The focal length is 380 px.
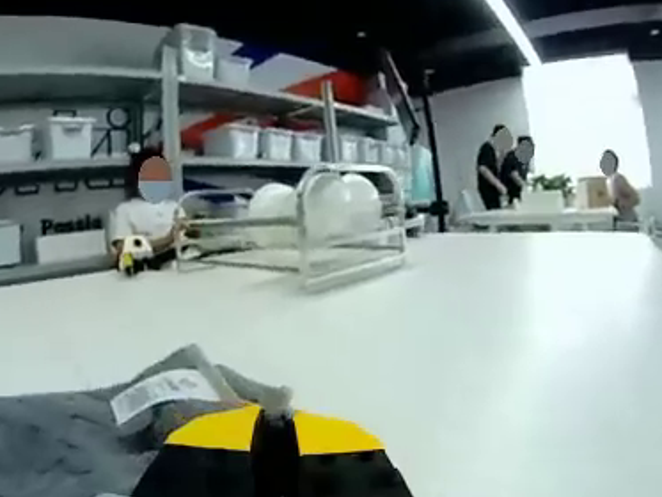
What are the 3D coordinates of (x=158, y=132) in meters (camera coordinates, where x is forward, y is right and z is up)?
(2.601, -1.316, 0.915)

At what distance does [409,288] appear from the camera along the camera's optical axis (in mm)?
506

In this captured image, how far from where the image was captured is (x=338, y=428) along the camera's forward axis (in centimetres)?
9.9

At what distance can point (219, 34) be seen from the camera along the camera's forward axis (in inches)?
119.39

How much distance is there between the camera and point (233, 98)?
2.673 m

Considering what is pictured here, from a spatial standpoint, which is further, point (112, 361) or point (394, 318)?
point (394, 318)

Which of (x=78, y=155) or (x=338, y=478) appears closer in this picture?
(x=338, y=478)

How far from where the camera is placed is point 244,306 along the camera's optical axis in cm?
47.6

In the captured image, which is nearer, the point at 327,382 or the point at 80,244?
the point at 327,382

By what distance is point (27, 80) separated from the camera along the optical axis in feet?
4.861

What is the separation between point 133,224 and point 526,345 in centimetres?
172.0

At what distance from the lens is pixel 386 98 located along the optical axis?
14.366 feet

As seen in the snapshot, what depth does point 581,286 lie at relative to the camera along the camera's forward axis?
0.405m

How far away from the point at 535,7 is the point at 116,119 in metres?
4.747

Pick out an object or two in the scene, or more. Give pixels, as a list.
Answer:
- white care label [149, 400]
- wire dish rack [299, 242]

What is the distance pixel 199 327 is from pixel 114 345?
3.81 inches

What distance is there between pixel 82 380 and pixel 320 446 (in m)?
0.244

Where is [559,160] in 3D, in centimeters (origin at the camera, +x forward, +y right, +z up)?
(486.4, 355.8, 127.7)
